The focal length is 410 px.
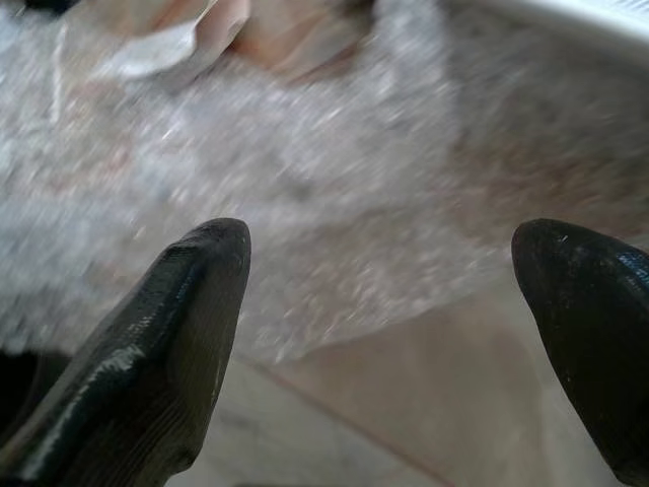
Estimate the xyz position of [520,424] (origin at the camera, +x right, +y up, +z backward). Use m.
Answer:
(0.047, -0.044, -0.097)

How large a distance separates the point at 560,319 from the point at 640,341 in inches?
0.84

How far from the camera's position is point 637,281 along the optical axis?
64 millimetres

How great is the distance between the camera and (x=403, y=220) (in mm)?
139

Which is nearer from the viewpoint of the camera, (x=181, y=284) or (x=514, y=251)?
(x=181, y=284)

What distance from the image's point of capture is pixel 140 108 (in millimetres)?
207

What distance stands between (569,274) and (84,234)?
7.11 inches

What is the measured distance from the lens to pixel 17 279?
0.179 meters

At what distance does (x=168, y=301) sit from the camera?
0.062m

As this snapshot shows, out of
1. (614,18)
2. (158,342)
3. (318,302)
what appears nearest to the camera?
(158,342)

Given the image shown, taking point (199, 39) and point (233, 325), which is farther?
point (199, 39)

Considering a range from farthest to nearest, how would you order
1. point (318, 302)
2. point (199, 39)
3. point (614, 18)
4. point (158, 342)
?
point (199, 39) > point (318, 302) > point (614, 18) > point (158, 342)

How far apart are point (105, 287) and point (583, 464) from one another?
164 millimetres

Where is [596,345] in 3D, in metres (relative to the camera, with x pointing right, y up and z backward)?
(0.048, -0.018, -0.071)

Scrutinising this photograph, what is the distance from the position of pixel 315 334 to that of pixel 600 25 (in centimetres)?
11.0

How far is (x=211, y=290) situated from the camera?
71mm

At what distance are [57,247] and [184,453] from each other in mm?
153

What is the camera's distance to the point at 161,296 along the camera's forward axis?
6.3 cm

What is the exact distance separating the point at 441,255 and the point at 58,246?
162 millimetres

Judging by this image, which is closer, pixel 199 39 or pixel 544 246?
pixel 544 246

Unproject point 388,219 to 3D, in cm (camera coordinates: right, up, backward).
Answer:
(2.2, 0.7, -14.1)

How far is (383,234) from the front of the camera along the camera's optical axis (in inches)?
5.55

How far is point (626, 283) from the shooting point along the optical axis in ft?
0.211
